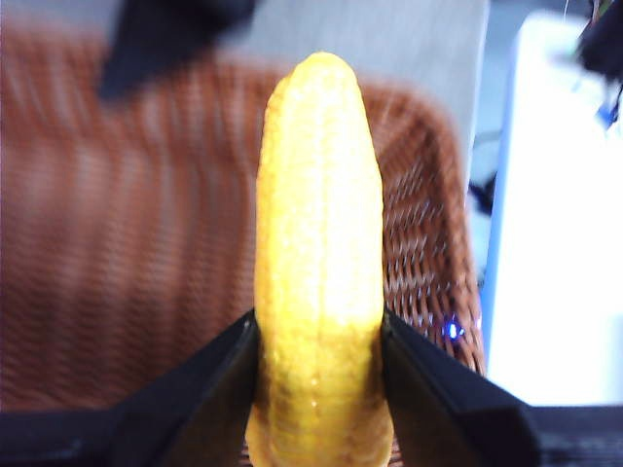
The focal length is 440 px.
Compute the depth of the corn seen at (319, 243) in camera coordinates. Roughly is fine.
approximately 11 cm

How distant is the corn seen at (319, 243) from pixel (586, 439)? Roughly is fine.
approximately 7 cm

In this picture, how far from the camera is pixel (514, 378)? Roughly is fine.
approximately 30 cm

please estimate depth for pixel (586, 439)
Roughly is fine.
approximately 5 cm

